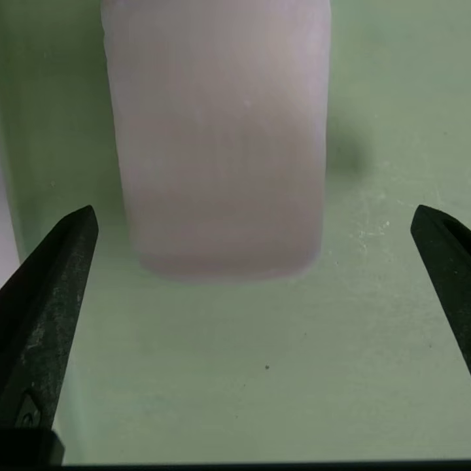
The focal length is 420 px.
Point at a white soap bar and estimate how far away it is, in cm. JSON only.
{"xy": [218, 61], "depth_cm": 10.8}
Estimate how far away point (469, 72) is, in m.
0.134
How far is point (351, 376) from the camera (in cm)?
17.7
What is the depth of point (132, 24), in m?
0.106
